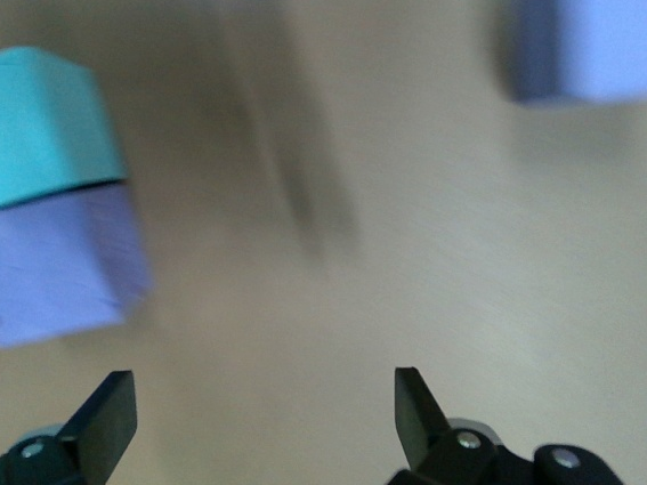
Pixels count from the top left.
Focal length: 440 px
Query: Of the left or right border of the picture, which does the teal block near column 19, row 130 sit away from?
Result: right
Query: If the gripper moved sideways into the teal block near column 19, row 130, which side of the gripper, left or right, would lead into the contact, as the camera sees it?
Result: left
